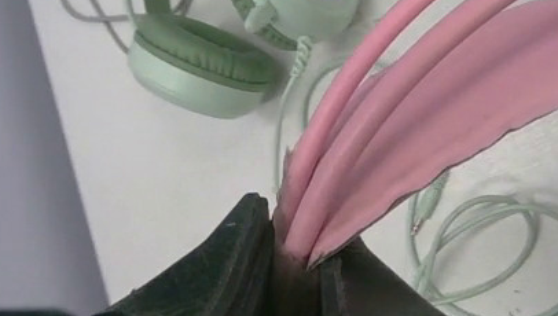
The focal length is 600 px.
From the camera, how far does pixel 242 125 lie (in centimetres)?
47.8

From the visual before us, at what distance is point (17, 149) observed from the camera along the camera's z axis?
1.999ft

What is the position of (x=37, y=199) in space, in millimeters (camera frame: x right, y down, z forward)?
(-237, 41, 604)

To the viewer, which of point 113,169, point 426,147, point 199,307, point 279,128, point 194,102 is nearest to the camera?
point 199,307

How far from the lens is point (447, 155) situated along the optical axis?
0.352 feet

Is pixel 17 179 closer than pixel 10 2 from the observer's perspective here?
Yes

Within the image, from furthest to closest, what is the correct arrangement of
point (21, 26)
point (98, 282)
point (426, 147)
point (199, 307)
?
point (21, 26) > point (98, 282) > point (426, 147) > point (199, 307)

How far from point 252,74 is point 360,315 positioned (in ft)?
1.107

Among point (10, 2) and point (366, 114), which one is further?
point (10, 2)

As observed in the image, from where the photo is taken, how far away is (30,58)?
2.167 feet

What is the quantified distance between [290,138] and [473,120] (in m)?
0.342

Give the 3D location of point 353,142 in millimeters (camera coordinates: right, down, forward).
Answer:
(14, -3, 108)

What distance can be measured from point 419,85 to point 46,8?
597mm

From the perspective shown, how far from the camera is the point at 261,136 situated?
0.465m

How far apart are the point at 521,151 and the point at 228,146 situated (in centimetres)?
23.1

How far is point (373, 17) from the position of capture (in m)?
0.405

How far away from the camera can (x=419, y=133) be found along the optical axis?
0.363ft

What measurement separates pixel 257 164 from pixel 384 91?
0.361m

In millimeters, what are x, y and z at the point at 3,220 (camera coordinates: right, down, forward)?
(-255, 58, 570)

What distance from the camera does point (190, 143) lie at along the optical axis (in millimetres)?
512

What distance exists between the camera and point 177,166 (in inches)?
20.53

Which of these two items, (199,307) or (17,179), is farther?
(17,179)

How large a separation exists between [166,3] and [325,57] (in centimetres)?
15.1
